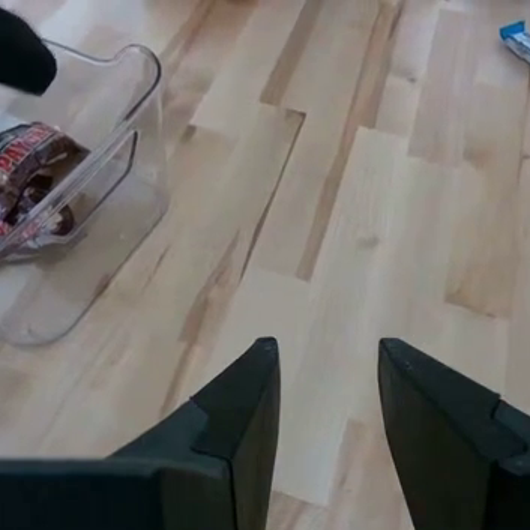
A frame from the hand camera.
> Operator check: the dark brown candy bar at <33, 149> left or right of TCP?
left
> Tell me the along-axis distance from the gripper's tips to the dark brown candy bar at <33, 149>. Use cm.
23.2
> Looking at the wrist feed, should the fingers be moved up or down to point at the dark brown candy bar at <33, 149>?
up
